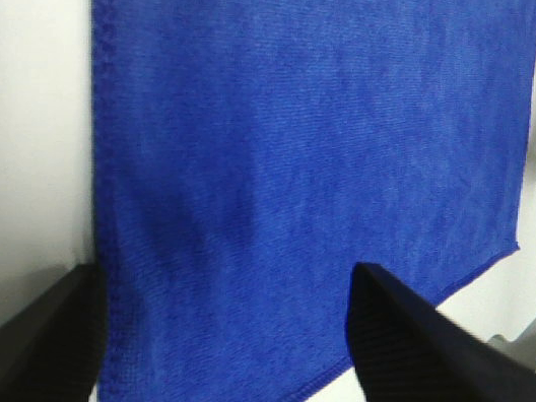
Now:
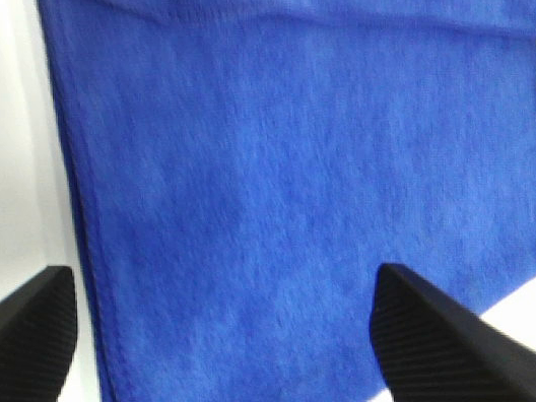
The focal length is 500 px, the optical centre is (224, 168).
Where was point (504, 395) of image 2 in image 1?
on the gripper
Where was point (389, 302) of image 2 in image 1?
on the gripper
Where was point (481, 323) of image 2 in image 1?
on the gripper
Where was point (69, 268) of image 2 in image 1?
on the gripper
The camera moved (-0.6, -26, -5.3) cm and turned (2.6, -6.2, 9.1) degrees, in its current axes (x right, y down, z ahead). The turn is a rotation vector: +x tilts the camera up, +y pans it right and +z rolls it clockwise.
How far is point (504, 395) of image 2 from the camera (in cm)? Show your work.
In image 1: it moves with the camera, so can't triangulate
Depth ≈ 7.0 cm
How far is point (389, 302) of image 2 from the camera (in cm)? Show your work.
In image 1: it moves with the camera, so can't triangulate
Depth ≈ 11.1 cm
